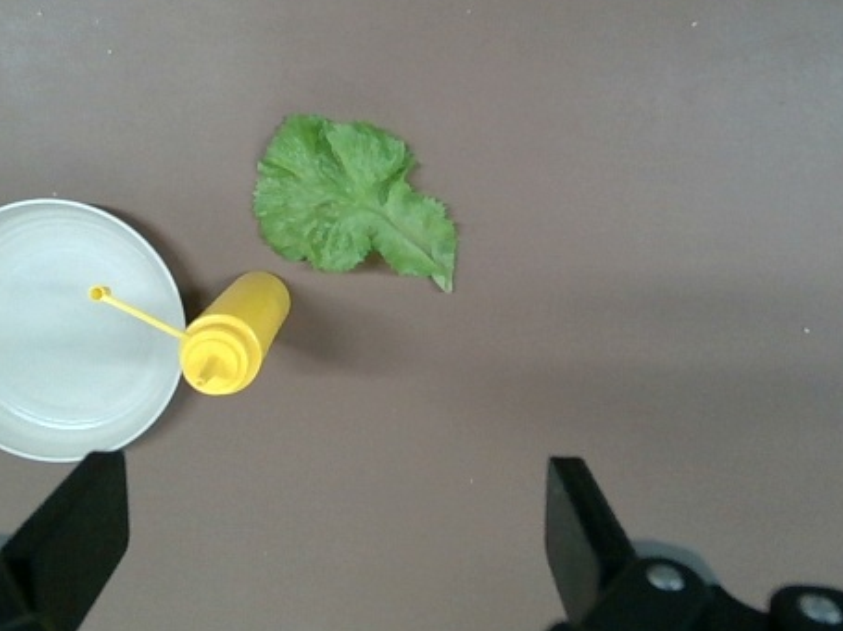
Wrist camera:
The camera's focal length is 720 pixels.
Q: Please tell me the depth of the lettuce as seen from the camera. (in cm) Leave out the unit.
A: 53.4
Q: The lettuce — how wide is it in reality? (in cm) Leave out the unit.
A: 14.5
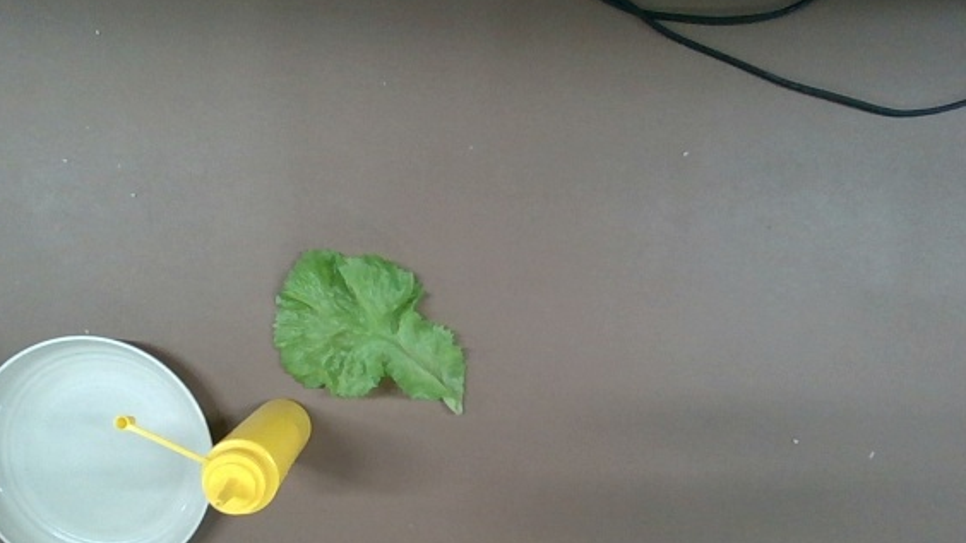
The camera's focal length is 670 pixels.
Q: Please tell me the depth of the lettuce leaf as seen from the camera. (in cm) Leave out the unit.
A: 52.3
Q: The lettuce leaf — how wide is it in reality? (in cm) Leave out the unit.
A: 14.7
